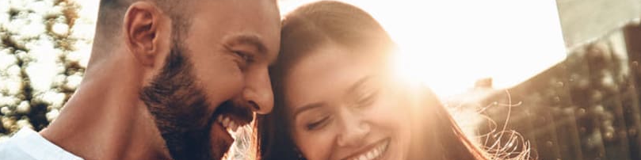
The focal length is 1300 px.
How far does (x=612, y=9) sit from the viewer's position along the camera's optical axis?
467 inches

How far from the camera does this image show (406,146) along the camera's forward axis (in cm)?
336

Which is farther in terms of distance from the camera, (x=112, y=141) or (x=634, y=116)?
(x=634, y=116)

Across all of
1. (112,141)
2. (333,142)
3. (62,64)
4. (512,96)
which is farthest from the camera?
(62,64)

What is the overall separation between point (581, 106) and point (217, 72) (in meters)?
10.9

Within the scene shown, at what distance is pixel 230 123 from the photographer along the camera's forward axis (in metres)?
2.75

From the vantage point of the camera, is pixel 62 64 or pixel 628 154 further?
pixel 62 64

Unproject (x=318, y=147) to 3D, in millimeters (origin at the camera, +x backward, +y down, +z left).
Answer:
(-3251, 169, 7)

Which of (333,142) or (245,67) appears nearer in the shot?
(245,67)

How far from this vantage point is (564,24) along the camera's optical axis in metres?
12.1

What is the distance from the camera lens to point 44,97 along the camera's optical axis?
74.6ft

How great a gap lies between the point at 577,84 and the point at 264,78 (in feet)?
35.3

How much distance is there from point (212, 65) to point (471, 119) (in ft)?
6.66

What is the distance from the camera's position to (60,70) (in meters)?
23.2

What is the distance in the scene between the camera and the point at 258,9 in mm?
2774

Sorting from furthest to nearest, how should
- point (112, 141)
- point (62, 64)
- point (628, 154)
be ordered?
1. point (62, 64)
2. point (628, 154)
3. point (112, 141)

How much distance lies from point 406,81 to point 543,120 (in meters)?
9.58

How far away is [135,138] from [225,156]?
224 mm

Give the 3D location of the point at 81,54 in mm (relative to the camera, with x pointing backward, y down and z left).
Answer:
(-22941, -460, 4246)

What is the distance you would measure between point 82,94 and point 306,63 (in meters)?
0.73

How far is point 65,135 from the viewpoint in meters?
2.65

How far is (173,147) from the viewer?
8.76ft

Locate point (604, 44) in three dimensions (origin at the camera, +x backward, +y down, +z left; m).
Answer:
(-12.37, -0.33, -2.64)
